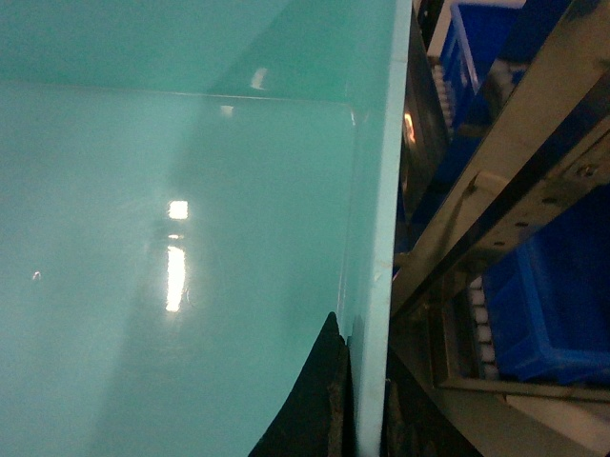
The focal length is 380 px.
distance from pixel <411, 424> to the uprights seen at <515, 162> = 252 mm
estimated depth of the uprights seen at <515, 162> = 267 mm
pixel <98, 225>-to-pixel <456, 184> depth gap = 141 mm
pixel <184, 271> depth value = 173 mm
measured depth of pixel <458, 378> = 679 mm
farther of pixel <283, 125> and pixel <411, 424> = Pixel <283, 125>
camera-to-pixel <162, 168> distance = 188 mm
